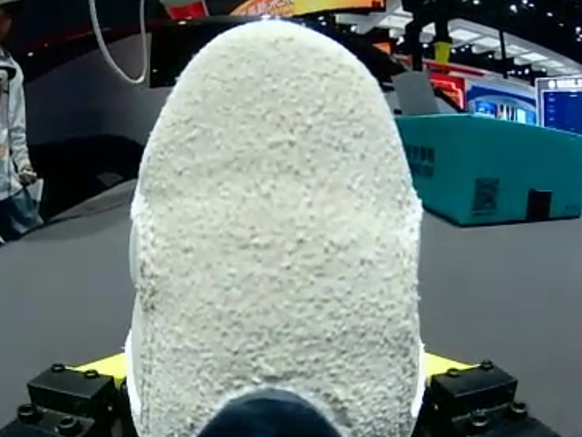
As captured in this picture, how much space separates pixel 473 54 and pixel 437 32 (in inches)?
290.02

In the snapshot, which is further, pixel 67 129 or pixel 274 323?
pixel 67 129

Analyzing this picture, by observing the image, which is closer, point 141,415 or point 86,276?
point 141,415

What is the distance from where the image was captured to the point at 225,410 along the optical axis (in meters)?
0.05

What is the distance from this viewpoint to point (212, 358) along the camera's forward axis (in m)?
0.06

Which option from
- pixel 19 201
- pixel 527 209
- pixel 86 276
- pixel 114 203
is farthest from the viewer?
pixel 19 201

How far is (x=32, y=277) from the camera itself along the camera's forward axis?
24.7 cm

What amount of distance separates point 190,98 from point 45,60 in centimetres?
321.5

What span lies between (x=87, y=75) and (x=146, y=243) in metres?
2.93

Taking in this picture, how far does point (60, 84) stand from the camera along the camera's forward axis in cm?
216.0

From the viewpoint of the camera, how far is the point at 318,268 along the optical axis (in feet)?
0.20

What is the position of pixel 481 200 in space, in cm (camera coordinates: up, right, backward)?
(2.5, 24.4, -38.0)

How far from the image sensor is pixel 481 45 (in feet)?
18.66

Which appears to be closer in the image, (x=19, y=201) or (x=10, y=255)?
(x=10, y=255)

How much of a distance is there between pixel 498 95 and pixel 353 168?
299.64 inches

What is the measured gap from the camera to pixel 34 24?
7.106 ft

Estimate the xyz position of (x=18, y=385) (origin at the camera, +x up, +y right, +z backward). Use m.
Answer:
(-0.087, -0.142, -0.115)

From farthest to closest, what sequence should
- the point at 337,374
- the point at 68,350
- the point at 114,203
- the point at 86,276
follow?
the point at 114,203
the point at 86,276
the point at 68,350
the point at 337,374

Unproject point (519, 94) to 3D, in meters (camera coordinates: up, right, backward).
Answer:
(2.638, 4.840, -5.520)

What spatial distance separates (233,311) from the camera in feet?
0.20

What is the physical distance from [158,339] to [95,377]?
0.107 ft

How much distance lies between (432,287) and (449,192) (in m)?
0.22

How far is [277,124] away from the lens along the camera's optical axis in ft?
0.22
